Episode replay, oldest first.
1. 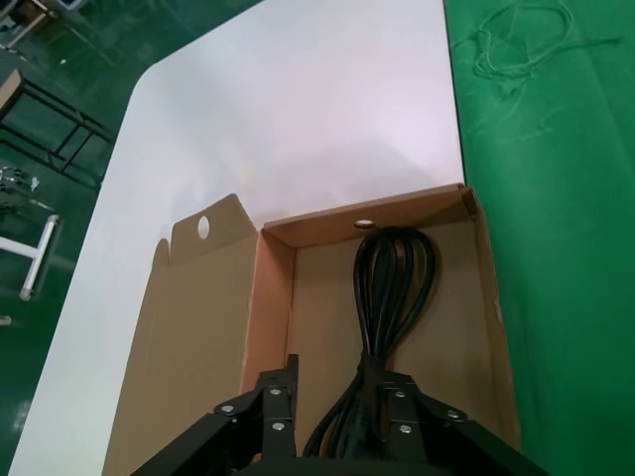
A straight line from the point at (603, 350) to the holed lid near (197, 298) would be 30.7 centimetres long.
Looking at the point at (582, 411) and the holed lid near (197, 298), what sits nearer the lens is the point at (582, 411).
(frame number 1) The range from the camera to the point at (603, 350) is 23.2 centimetres.
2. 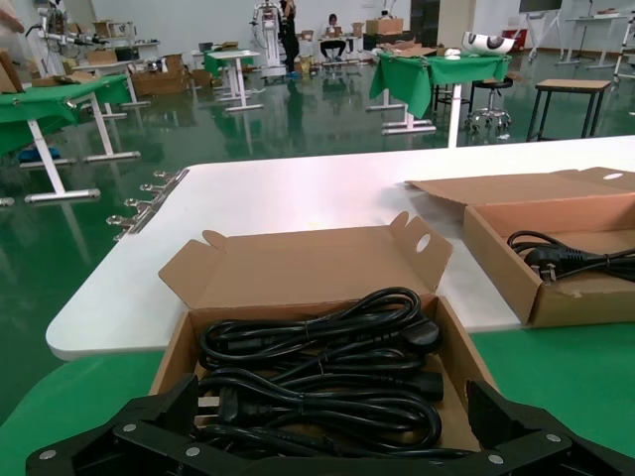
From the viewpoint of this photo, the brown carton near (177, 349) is 32.4 centimetres away.
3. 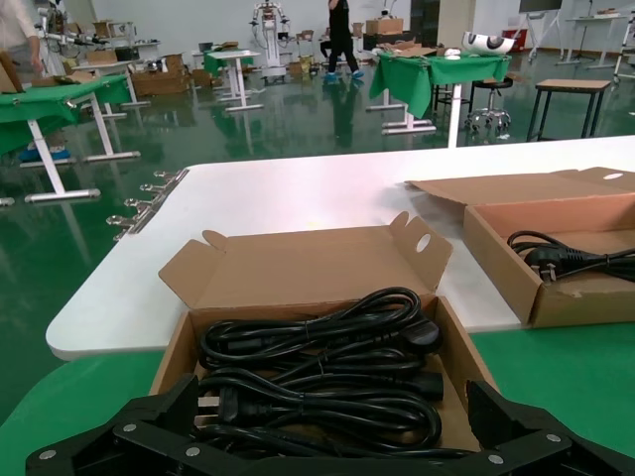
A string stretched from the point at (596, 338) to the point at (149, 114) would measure 577.4 centimetres.
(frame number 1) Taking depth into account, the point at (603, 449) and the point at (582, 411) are 2.0 centimetres apart.
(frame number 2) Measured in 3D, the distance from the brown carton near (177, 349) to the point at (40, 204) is 310.2 centimetres.
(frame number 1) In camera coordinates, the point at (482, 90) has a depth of 32.6 centimetres.
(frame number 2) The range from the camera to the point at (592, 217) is 48.5 centimetres.
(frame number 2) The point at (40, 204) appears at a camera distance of 278.0 centimetres.
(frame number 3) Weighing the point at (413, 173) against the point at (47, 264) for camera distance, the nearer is the point at (413, 173).
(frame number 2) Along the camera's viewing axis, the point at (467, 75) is 244.0 centimetres out.
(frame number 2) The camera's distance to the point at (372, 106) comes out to 485.2 centimetres.
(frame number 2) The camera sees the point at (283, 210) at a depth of 63.4 centimetres.
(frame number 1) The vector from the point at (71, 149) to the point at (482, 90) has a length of 296.2 centimetres.
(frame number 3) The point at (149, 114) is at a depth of 525.3 centimetres.
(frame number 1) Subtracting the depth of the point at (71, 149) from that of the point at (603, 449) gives -241.5 centimetres.
